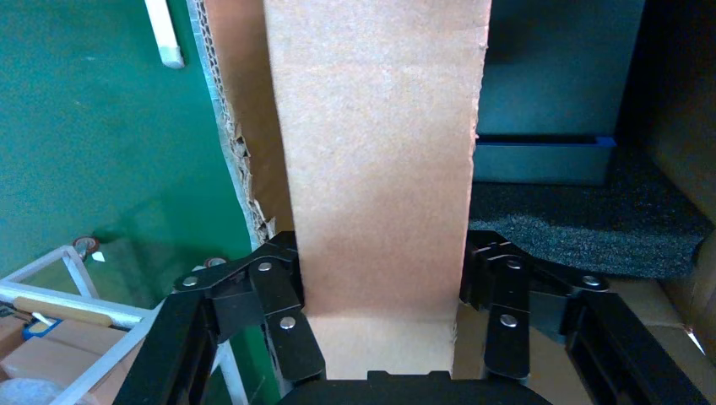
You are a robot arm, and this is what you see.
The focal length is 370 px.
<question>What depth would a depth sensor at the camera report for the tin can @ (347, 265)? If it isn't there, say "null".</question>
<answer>null</answer>
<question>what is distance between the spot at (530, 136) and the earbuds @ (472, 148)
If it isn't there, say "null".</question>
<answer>null</answer>
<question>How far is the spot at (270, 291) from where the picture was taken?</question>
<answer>108 mm</answer>
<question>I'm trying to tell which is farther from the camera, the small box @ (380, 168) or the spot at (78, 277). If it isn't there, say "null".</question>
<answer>The spot at (78, 277)</answer>
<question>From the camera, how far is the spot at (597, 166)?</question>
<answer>334 mm</answer>
